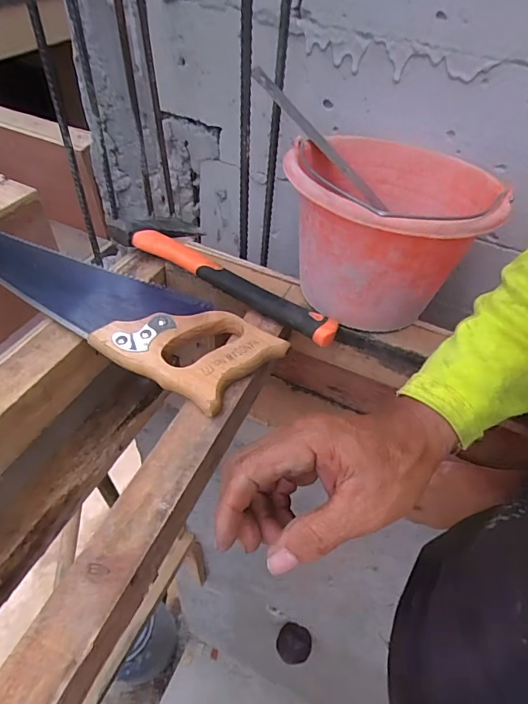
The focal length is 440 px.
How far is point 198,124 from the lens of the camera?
68.9 centimetres

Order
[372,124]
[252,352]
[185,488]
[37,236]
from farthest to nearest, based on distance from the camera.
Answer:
[37,236] → [372,124] → [252,352] → [185,488]

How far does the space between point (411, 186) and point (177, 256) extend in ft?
1.028

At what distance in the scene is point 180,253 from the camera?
1.901ft

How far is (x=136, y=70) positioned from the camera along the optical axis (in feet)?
2.206

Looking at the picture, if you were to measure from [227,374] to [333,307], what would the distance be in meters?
0.158

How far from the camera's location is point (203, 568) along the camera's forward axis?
76.52 inches

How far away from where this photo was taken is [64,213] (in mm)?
927

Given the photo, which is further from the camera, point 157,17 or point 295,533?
point 157,17

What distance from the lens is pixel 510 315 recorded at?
28.9cm

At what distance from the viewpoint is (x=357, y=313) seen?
1.674 feet

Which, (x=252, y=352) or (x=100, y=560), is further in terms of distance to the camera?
(x=252, y=352)

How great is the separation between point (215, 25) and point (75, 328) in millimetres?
432

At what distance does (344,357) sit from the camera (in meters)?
0.568

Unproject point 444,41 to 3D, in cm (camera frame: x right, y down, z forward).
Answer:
(20.2, -34.8, 49.7)

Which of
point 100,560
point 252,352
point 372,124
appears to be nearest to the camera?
point 100,560

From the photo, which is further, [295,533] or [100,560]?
[100,560]

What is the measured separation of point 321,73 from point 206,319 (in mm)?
354

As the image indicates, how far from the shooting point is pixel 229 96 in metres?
0.640

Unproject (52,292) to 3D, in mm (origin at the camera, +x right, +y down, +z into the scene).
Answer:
(-253, -71, 535)

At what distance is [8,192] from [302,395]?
1.820ft

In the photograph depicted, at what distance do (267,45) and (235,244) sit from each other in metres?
0.320

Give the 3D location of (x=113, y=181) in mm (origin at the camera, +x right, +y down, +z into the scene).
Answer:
(-277, -314, 825)
